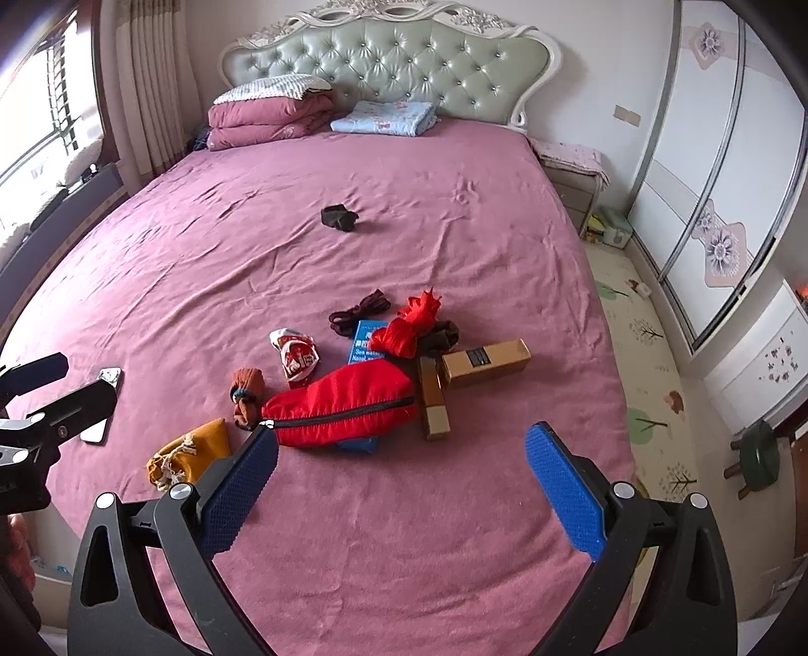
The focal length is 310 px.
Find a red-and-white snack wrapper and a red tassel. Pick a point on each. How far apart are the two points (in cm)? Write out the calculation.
Red-and-white snack wrapper: pixel (298, 351), depth: about 41.7 cm
Red tassel: pixel (413, 322), depth: about 39.9 cm
Offset across the image: about 16.4 cm
Depth offset = 41.7 - 39.9 = 1.8 cm
Straight-line distance = sqrt(offset across the image^2 + depth offset^2) = sqrt(16.4^2 + 1.8^2) = 16.5 cm
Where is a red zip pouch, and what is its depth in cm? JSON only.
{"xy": [363, 399], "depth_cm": 34.1}
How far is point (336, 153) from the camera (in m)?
1.028
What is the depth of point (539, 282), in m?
0.558
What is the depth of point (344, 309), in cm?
50.4
